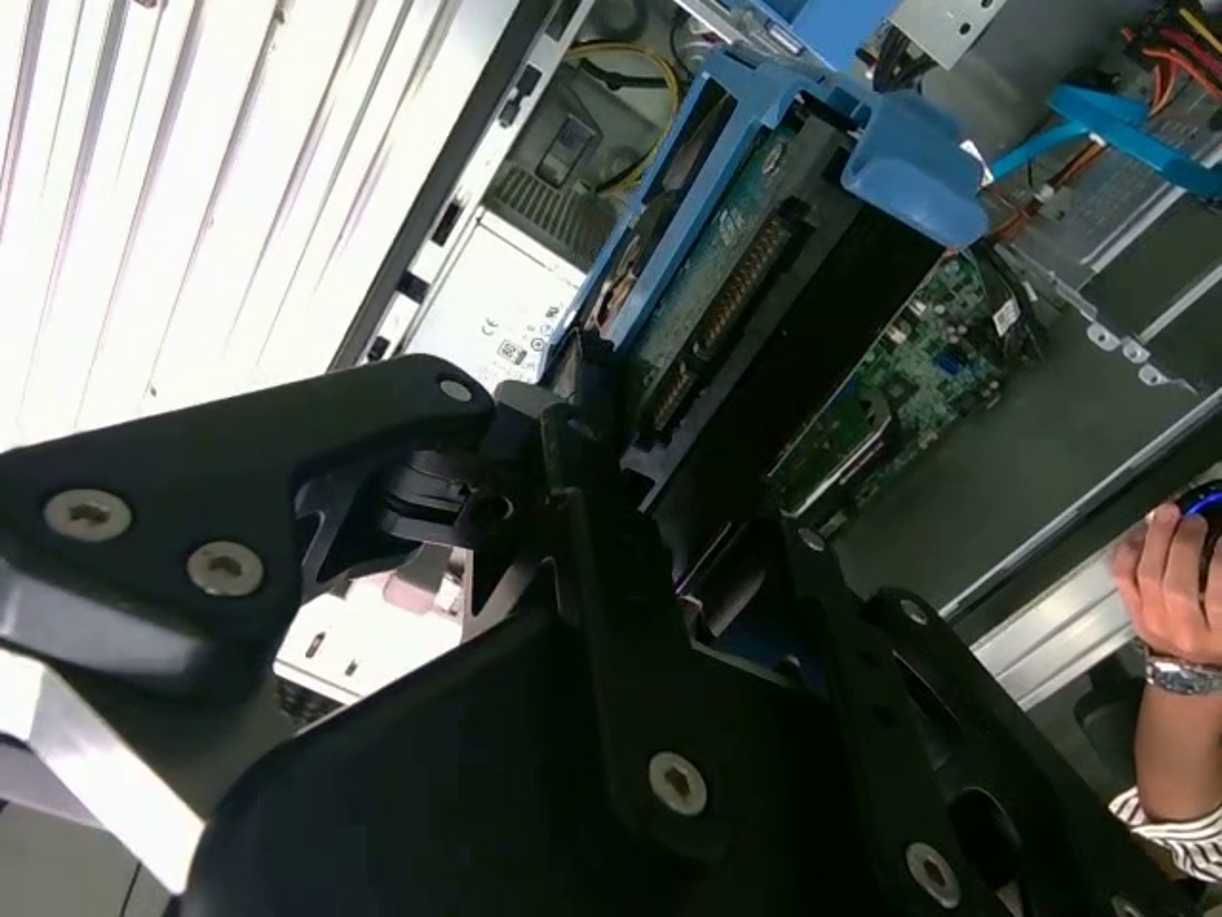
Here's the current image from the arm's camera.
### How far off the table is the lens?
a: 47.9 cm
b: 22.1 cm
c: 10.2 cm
a

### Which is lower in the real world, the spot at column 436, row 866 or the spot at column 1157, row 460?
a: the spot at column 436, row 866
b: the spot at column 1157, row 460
b

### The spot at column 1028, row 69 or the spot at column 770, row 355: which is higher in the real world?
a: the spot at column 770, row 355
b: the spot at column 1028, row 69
a

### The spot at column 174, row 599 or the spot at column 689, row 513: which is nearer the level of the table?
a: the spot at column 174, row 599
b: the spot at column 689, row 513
b

